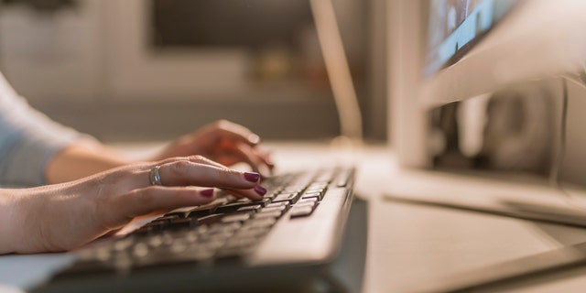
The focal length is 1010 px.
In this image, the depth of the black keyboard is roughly eight hundred twenty-five millimetres.
